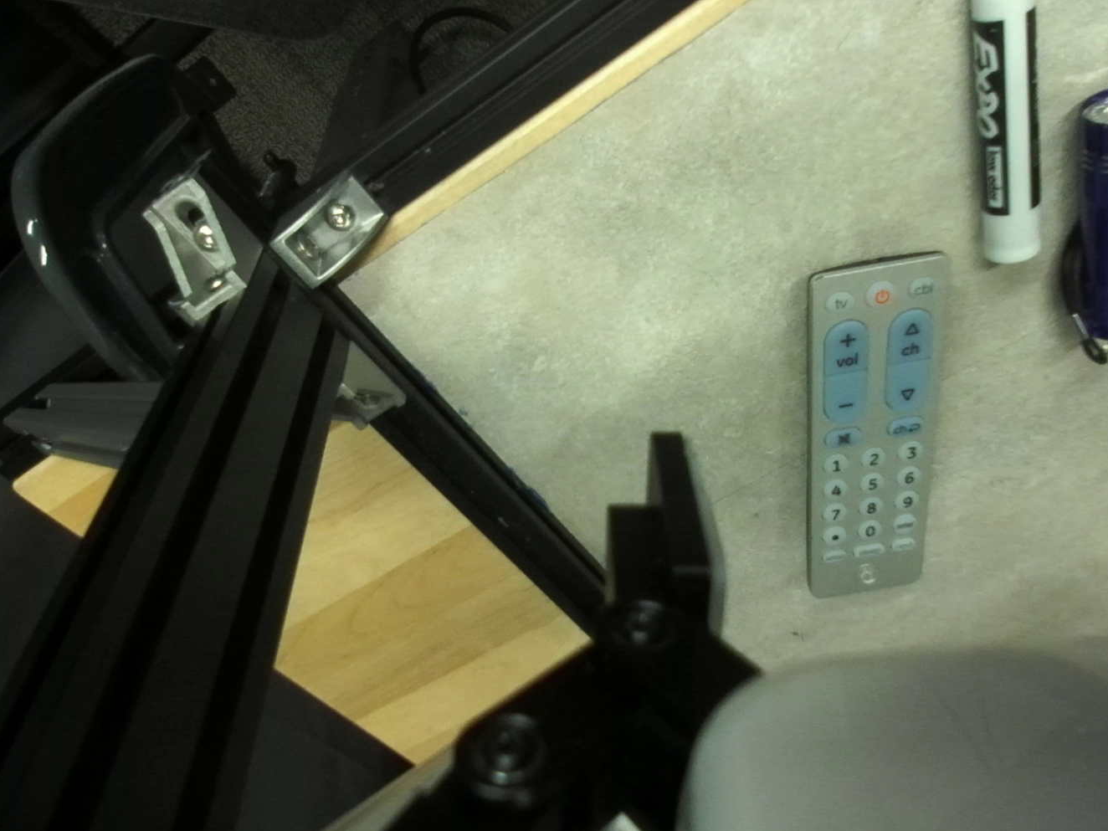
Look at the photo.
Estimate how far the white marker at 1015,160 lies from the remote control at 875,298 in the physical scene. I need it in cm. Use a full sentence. Taking depth into account, the remote control at 875,298 and the white marker at 1015,160 are 5.9 centimeters apart.
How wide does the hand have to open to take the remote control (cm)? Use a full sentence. The physical width of the remote control comes out to 4.8 centimeters.
